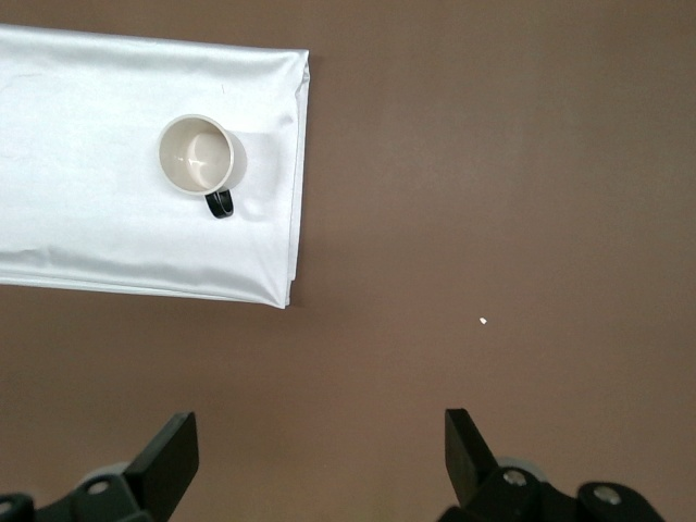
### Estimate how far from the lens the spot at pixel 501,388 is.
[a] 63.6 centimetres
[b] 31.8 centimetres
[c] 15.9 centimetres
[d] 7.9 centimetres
[a]

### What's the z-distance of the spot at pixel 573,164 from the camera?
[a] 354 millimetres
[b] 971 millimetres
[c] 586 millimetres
[c]

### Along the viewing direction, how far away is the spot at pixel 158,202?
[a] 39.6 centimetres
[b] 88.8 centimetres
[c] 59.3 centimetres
[c]

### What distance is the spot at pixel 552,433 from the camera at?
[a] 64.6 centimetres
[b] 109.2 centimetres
[a]

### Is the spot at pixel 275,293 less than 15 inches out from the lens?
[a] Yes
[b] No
[b]

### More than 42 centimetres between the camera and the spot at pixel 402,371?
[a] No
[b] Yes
[b]

